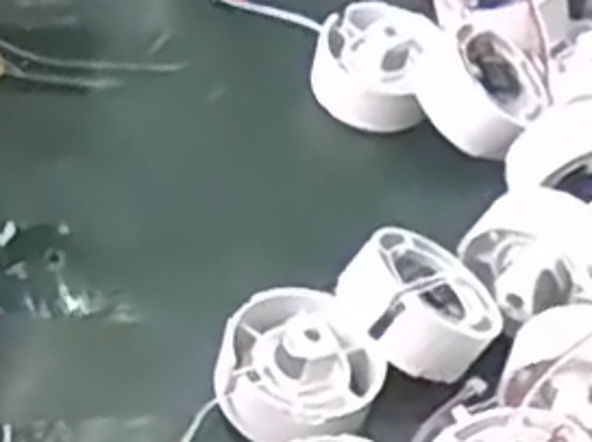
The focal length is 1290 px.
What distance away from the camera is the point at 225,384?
1.426 feet

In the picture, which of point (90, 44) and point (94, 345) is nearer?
point (94, 345)

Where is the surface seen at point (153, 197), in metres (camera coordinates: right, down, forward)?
(-0.055, -0.009, 0.500)

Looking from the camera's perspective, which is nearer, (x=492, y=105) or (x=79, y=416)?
(x=79, y=416)

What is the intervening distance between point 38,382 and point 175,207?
0.323ft

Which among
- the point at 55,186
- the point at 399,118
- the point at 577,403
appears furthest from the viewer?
the point at 399,118

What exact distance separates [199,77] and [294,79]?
0.041 m

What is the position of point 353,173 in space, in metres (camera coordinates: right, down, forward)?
(0.024, -0.020, 0.547)

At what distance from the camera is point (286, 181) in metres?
0.533

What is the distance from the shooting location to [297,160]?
54.3 cm

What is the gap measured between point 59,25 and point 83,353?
0.178 meters

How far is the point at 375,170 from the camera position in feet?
1.803

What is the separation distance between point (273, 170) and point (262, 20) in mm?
81

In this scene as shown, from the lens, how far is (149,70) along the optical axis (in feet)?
1.812

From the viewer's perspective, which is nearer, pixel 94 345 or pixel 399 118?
pixel 94 345

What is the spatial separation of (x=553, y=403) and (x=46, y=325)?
0.577 ft

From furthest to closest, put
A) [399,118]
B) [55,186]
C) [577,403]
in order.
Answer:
[399,118] → [55,186] → [577,403]

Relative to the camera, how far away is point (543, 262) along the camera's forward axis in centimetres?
46.6

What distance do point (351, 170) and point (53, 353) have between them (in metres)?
0.161

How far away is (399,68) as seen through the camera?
553mm

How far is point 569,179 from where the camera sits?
0.489 metres

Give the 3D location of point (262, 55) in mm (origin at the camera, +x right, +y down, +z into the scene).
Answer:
(-15, -71, 570)

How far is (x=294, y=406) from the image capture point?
43.3 centimetres
